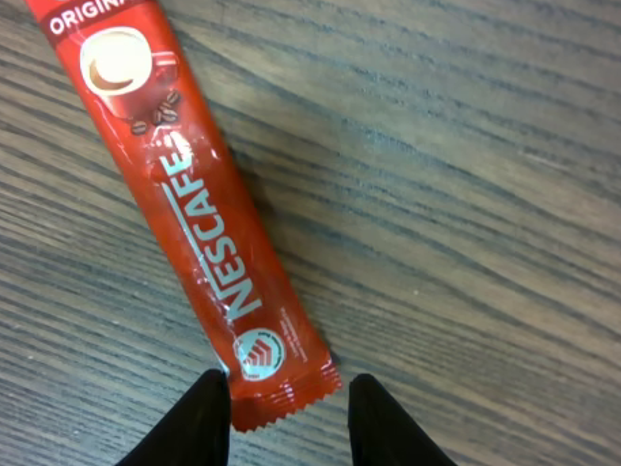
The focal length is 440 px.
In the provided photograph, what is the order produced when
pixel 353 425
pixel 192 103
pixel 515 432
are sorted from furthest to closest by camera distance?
1. pixel 515 432
2. pixel 192 103
3. pixel 353 425

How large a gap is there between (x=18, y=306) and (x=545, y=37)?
169mm

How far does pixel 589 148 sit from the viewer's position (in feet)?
0.420

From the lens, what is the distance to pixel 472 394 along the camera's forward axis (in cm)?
13.5

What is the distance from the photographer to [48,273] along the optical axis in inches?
4.93

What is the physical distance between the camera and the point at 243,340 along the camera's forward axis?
0.386 ft

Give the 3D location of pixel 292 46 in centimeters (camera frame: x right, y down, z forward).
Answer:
(-0.5, -5.1, 12.1)

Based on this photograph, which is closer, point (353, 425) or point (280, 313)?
point (353, 425)

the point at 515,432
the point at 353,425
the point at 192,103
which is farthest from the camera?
the point at 515,432

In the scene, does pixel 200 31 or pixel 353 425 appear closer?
pixel 353 425

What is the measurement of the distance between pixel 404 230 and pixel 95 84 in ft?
0.299

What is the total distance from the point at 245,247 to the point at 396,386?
0.063 metres

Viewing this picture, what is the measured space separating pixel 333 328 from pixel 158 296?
0.172 feet

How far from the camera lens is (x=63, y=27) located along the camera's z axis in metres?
0.108

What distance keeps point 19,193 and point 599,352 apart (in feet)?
0.583

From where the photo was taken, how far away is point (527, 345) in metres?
0.134

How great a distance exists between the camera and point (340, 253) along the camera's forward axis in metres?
0.128

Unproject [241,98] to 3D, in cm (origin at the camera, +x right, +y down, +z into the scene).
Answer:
(-1.9, -3.7, 12.2)

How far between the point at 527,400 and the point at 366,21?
12.2 centimetres

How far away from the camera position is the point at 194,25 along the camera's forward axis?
119mm

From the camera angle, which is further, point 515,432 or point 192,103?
point 515,432

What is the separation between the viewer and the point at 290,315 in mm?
121

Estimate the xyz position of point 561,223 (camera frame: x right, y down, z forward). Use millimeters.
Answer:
(73, -3, 130)
